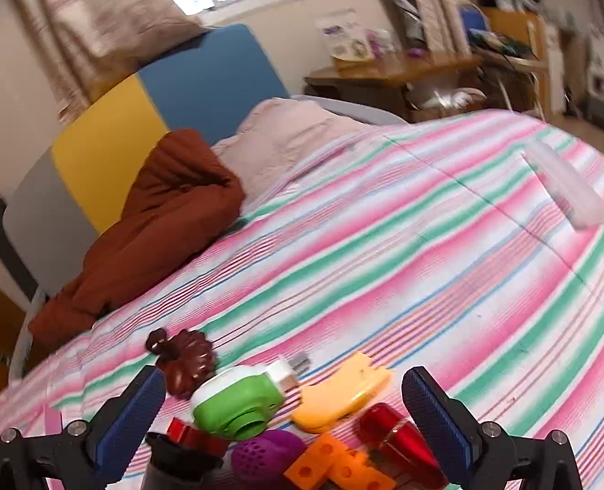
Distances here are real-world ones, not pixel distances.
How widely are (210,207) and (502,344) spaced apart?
1.073 feet

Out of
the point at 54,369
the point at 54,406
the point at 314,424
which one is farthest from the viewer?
the point at 54,369

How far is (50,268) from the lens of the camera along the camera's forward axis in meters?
0.717

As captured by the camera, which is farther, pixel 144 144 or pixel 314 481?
pixel 144 144

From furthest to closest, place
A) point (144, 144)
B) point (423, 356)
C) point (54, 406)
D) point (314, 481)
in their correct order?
1. point (144, 144)
2. point (54, 406)
3. point (423, 356)
4. point (314, 481)

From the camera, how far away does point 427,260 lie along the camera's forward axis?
0.236 meters

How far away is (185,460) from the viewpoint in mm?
121

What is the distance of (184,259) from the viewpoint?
35.2cm

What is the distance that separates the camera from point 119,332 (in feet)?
1.002

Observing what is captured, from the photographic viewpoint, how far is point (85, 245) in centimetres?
74.2

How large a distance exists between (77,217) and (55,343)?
531mm

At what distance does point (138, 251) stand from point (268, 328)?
0.715 ft

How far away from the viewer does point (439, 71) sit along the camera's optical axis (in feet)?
2.202

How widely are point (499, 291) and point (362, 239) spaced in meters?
0.142

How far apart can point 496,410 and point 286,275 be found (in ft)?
0.726

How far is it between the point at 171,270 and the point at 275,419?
0.836ft

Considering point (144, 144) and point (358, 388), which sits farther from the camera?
point (144, 144)

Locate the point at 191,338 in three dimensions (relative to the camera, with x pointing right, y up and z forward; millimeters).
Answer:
(-97, -80, 224)

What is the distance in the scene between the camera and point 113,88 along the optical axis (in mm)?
645

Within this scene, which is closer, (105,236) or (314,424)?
(314,424)

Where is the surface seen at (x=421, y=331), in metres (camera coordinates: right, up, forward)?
(0.090, -0.062, 0.192)

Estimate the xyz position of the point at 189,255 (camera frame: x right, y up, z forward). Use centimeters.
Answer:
(-14.7, -1.2, 35.2)

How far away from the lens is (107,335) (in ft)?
1.011
